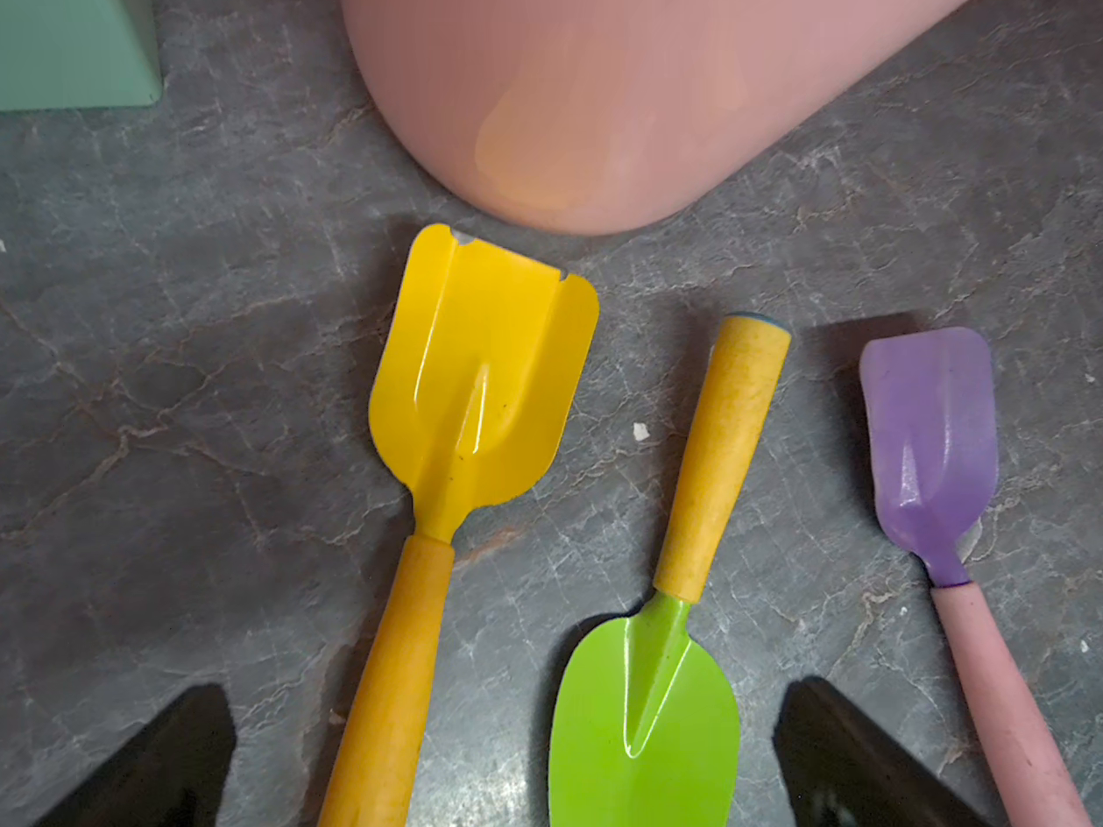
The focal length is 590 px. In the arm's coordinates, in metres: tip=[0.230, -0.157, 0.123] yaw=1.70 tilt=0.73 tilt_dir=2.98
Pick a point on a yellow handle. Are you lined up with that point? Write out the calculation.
Yellow handle: at (748, 355)
Spot straight below the gripper: (427, 616)
Gap right in the picture ≈ 0.113 m
Gap up in the picture ≈ 0.082 m
Picture right, in the arm's axes = (cos(yaw), sin(yaw)) = (cos(1.70), sin(1.70)) = (-0.129, 0.992)
Picture up, in the arm's axes = (-sin(yaw), cos(yaw)) = (-0.992, -0.129)
Move = gap right × picture right + gap up × picture up = 0.113 × (-0.129, 0.992) + 0.082 × (-0.992, -0.129) = (-0.096, 0.102) m
Target = tip + move = (0.230, -0.157) + (-0.096, 0.102) = (0.134, -0.055) m
Distance to move = √((-0.096)² + 0.102²) = 0.140 m
Lined up (within 0.02 m)? 0.140 ≥ 0.02, so no
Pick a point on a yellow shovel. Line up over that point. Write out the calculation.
Yellow shovel: at (491, 333)
Spot straight below the gripper: (427, 616)
Gap right in the picture ≈ 0.022 m
Gap up in the picture ≈ 0.090 m
Picture right, in the arm's axes = (cos(yaw), sin(yaw)) = (cos(1.70), sin(1.70)) = (-0.129, 0.992)
Picture up, in the arm's axes = (-sin(yaw), cos(yaw)) = (-0.992, -0.129)
Move = gap right × picture right + gap up × picture up = 0.022 × (-0.129, 0.992) + 0.090 × (-0.992, -0.129) = (-0.092, 0.010) m
Target = tip + move = (0.230, -0.157) + (-0.092, 0.010) = (0.138, -0.147) m
Distance to move = √((-0.092)² + 0.010²) = 0.093 m
Already lined up (within 0.02 m)? 0.093 ≥ 0.02, so no
